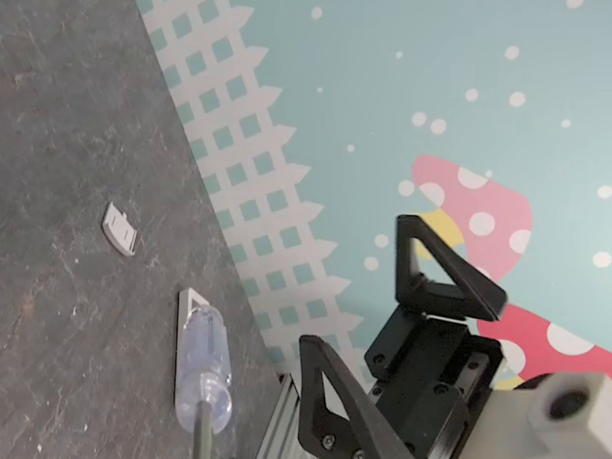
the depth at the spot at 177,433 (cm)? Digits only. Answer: 53.6
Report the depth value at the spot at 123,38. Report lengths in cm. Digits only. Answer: 65.0
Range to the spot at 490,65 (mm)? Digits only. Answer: 715
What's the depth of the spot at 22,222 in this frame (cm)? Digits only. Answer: 39.5
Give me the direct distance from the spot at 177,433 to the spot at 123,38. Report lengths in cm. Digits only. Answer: 48.5
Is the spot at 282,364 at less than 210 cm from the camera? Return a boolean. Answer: true
